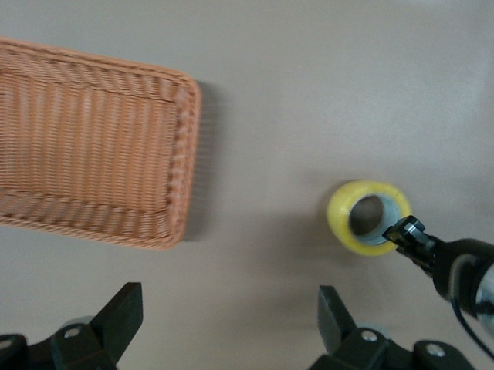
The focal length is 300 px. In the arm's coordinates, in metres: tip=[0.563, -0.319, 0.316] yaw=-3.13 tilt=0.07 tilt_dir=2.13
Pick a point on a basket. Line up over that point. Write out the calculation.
Basket: pixel (98, 130)
Where the gripper would land: (236, 199)
Offset right in the picture ≈ -0.205 m
Offset up in the picture ≈ 0.110 m
Picture right, in the arm's axes = (cos(yaw), sin(yaw)) = (cos(-3.13), sin(-3.13)) = (-1.000, -0.012)
Picture up, in the arm's axes = (-sin(yaw), cos(yaw)) = (0.012, -1.000)
Move = offset right × picture right + offset up × picture up = -0.205 × (-1.000, -0.012) + 0.110 × (0.012, -1.000) = (0.206, -0.108) m
Goal = tip + move = (0.563, -0.319) + (0.206, -0.108) = (0.769, -0.427) m
Length of the move = √(0.206² + (-0.108)²) = 0.233 m
Lined up before moving (within 0.02 m)? 0.233 ≥ 0.02, so no
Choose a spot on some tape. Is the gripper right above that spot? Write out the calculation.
Tape: pixel (369, 244)
Where the gripper would land: (236, 199)
Offset right in the picture ≈ 0.201 m
Offset up in the picture ≈ -0.067 m
Picture right, in the arm's axes = (cos(yaw), sin(yaw)) = (cos(-3.13), sin(-3.13)) = (-1.000, -0.012)
Picture up, in the arm's axes = (-sin(yaw), cos(yaw)) = (0.012, -1.000)
Move = offset right × picture right + offset up × picture up = 0.201 × (-1.000, -0.012) + (-0.067) × (0.012, -1.000) = (-0.202, 0.065) m
Goal = tip + move = (0.563, -0.319) + (-0.202, 0.065) = (0.361, -0.254) m
Length of the move = √((-0.202)² + 0.065²) = 0.212 m
Lined up (within 0.02 m)? 0.212 ≥ 0.02, so no
